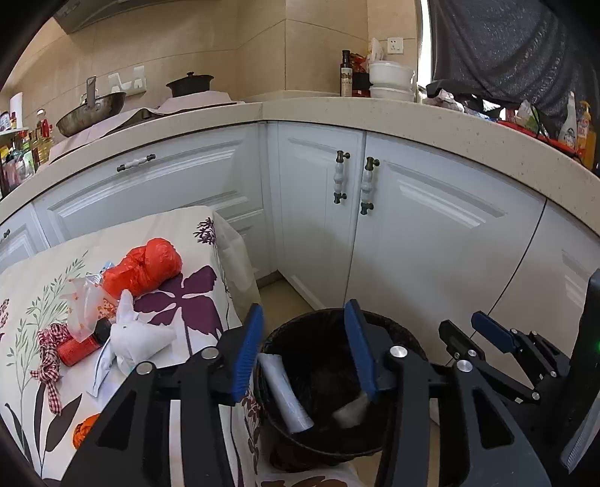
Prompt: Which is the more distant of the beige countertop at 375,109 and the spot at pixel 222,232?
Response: The spot at pixel 222,232

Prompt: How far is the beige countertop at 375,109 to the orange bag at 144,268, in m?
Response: 0.395 m

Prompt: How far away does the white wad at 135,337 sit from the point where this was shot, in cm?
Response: 12.3 cm

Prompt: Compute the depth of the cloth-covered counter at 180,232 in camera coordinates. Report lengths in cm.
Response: 29.7 cm

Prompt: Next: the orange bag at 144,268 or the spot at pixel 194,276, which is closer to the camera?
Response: The orange bag at 144,268

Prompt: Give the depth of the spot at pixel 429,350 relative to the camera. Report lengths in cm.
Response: 42.1 cm

